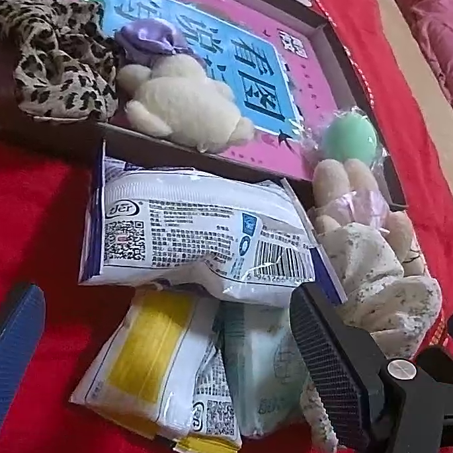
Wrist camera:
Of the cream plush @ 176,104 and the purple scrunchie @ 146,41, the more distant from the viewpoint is the purple scrunchie.
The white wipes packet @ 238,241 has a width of 4.2 centimetres.
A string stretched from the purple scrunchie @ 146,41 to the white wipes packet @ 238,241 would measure 12.3 centimetres.
